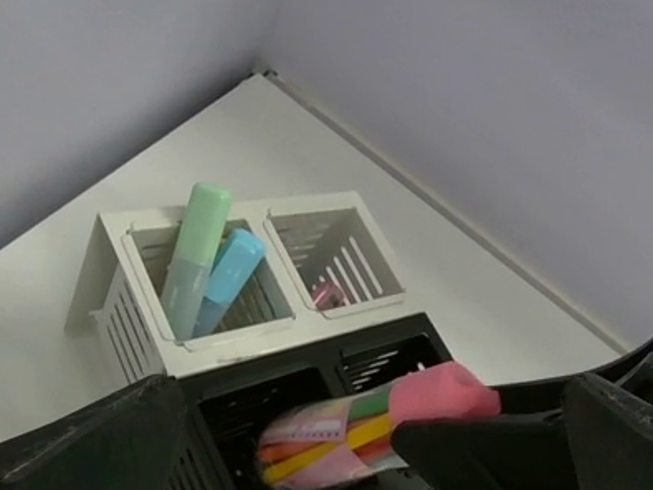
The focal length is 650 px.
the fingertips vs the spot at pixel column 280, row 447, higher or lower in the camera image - higher
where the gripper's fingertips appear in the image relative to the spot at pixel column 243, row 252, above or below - below
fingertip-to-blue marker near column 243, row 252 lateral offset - left: 8.4 centimeters
